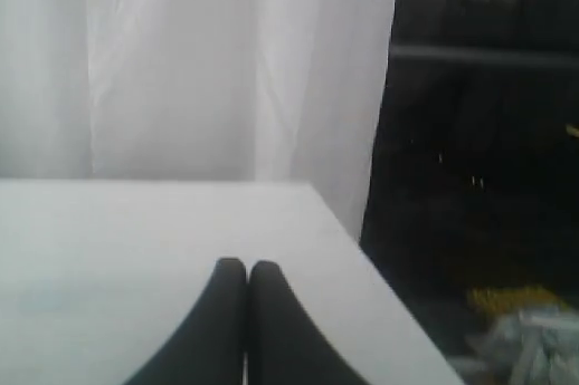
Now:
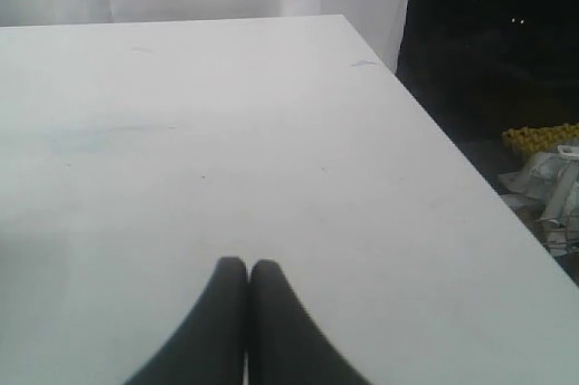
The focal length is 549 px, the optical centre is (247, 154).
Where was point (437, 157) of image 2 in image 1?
[400, 335]
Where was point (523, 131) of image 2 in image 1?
[486, 292]
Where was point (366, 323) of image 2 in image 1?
out of view
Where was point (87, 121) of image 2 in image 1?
[61, 284]
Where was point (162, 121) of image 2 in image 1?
[135, 286]
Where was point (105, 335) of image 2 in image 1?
out of view
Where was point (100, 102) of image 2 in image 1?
[75, 264]
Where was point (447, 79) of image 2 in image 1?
[410, 237]
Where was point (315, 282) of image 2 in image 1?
out of view
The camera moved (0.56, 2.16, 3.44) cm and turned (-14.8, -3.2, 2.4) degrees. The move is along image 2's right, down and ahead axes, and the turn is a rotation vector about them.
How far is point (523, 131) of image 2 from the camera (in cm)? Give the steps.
Match in image 1: (486, 292)
Lens distortion: small
Without the rotation = (486, 292) rotated by (14.8, 3.2, -2.4) degrees = (519, 138)
Parallax in y = 138 − 131 = 7 px, too small to triangulate
Estimated depth ≈ 170.7 cm
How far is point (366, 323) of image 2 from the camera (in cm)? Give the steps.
Match in image 1: out of view, so can't triangulate
Estimated depth ≈ 32.1 cm
